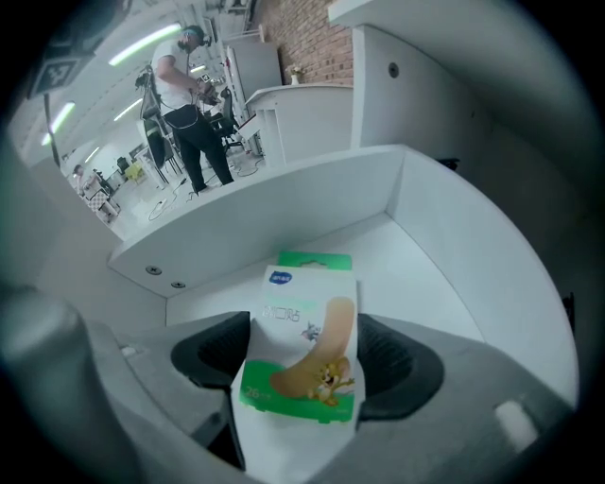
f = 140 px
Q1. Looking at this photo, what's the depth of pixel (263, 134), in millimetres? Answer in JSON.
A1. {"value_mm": 1067}

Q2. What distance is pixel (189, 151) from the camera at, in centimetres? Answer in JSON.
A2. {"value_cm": 92.7}

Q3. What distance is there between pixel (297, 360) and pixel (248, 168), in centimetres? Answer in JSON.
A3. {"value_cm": 198.1}

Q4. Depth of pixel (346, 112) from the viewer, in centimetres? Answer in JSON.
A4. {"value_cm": 55.3}

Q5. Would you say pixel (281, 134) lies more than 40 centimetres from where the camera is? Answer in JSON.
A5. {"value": true}

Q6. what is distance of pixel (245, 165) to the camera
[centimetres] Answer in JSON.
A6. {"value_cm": 170.1}

